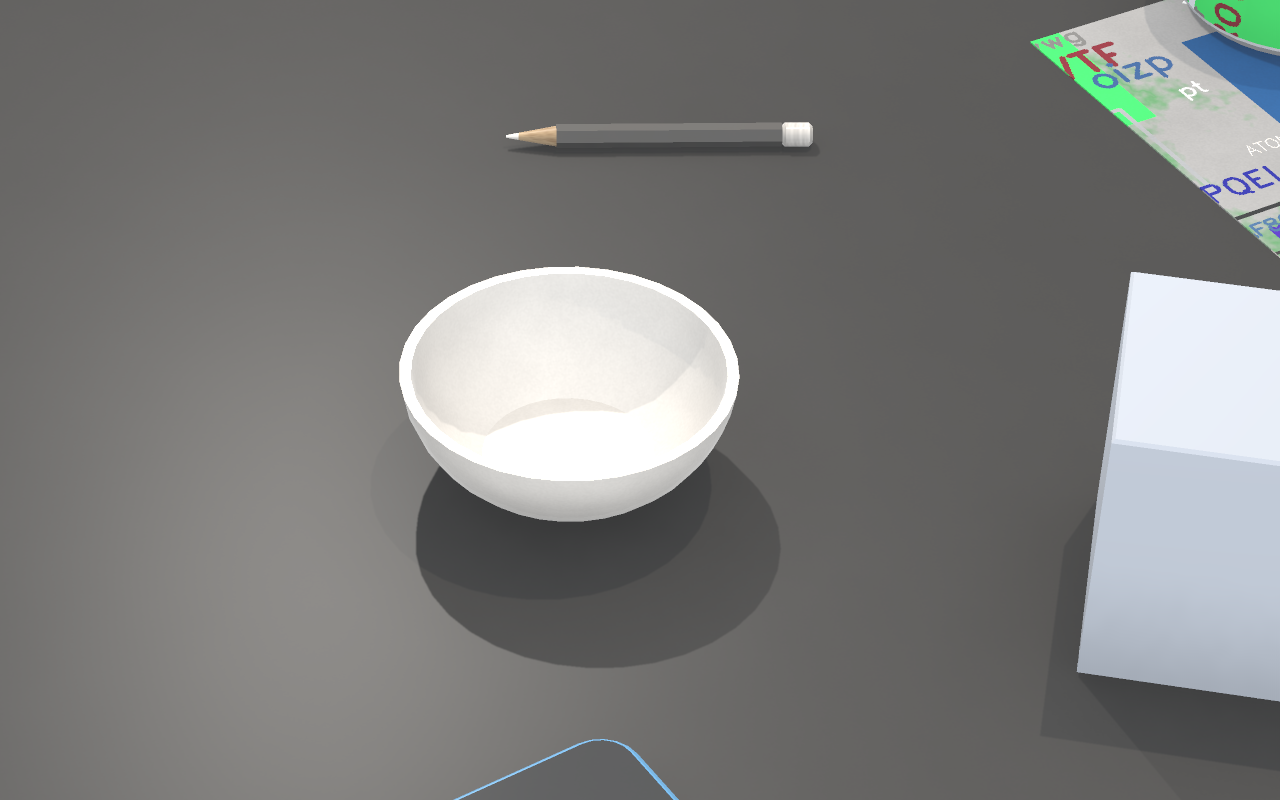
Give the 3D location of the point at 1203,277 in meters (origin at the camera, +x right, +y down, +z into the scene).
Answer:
(0.159, -0.035, 0.926)

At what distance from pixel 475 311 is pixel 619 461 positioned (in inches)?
2.19

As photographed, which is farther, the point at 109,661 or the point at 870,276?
the point at 870,276

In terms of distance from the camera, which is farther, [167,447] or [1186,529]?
[167,447]

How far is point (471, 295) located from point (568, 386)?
37 millimetres

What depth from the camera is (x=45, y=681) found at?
0.79m

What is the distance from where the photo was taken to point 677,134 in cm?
96.5

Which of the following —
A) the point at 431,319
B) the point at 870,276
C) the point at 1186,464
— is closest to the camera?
the point at 1186,464

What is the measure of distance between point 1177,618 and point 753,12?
0.31 meters

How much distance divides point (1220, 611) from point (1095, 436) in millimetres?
101

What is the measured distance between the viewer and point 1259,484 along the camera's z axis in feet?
2.47

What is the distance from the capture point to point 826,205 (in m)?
0.95

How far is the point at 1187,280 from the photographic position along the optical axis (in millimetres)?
801

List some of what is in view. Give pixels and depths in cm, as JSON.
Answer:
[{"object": "bowl", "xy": [569, 390], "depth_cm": 87.3}]

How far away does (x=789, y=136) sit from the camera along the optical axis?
96.6cm

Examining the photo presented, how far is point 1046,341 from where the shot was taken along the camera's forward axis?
2.960ft

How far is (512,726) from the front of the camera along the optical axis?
0.78 meters

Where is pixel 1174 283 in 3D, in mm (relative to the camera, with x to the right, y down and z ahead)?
(131, -28, 800)
